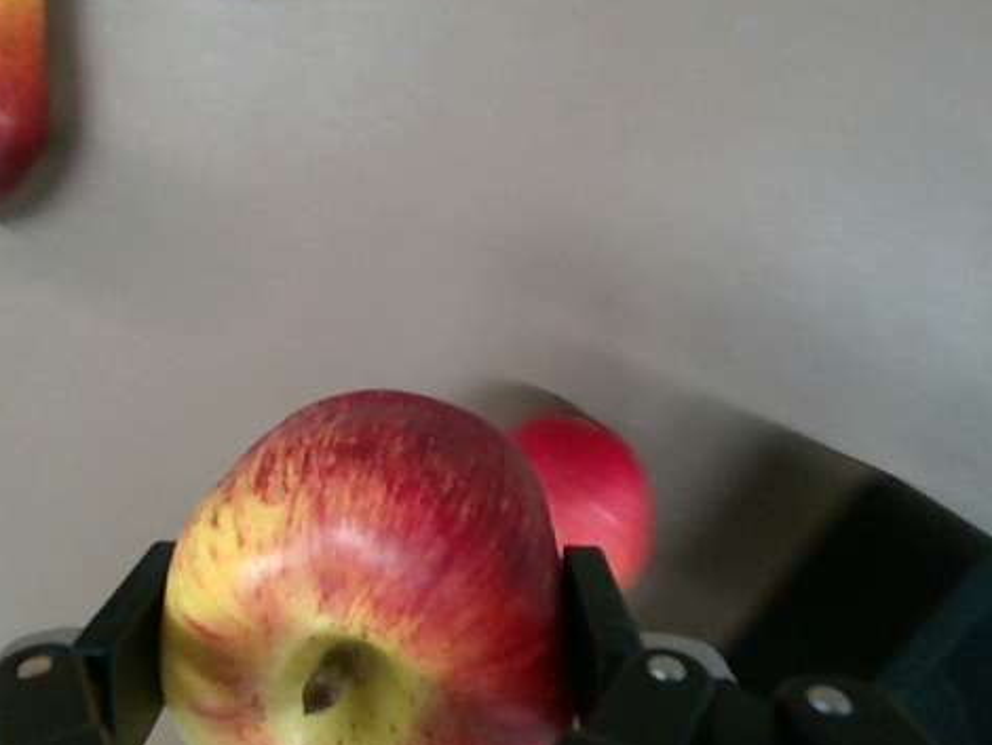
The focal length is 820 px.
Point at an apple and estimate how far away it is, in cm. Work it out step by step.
Pixel: (361, 594)
Edge pixels: (165, 590), (558, 590)
Size in the image = 558 − 165 = 393 px
Physical size ≈ 6.4 cm
Distance = focal length × physical size ÷ size in the image = 820 × 6.4 ÷ 393 = 13.4 cm
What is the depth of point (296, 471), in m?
0.131
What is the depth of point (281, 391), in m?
0.399
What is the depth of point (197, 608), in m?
0.129
